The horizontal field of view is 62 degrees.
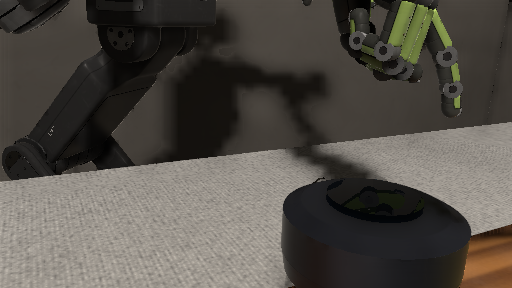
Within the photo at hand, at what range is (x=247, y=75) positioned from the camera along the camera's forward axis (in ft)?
7.071

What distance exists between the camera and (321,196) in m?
0.244

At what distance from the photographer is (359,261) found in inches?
7.64

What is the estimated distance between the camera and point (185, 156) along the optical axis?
211.9 centimetres

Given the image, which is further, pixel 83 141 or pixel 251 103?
pixel 251 103

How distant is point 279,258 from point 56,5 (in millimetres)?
347

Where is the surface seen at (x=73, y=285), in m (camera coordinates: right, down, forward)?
(-0.159, 0.123, 0.370)

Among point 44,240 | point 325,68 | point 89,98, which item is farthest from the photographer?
point 325,68

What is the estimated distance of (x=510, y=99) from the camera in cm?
294.1

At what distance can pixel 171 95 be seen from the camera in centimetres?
200.6

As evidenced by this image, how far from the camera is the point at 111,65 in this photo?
0.951 m

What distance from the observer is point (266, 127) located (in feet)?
7.498

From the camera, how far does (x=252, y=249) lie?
0.438 meters

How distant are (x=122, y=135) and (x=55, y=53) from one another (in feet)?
1.457

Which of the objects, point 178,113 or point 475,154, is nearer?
point 475,154

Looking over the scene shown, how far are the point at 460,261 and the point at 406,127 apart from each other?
8.880 feet

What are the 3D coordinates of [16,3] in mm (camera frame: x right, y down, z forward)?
(-238, -140, 423)

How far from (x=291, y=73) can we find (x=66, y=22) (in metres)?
1.106

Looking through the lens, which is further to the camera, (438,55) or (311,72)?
(311,72)

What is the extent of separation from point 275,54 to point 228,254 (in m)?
1.863

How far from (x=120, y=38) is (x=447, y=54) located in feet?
2.302

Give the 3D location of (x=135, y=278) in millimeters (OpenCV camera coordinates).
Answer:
(-108, 121, 382)

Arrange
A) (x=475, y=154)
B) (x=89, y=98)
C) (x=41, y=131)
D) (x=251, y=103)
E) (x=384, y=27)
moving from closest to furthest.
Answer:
1. (x=384, y=27)
2. (x=475, y=154)
3. (x=89, y=98)
4. (x=41, y=131)
5. (x=251, y=103)
